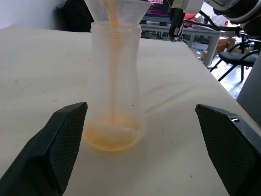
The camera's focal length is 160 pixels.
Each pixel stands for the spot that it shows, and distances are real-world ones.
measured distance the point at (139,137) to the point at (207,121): 13 centimeters
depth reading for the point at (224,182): 7 centimeters
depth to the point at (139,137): 21 centimeters
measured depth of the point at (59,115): 7 centimeters
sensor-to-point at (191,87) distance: 35 centimeters
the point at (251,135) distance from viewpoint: 6 centimeters
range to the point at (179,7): 15 centimeters
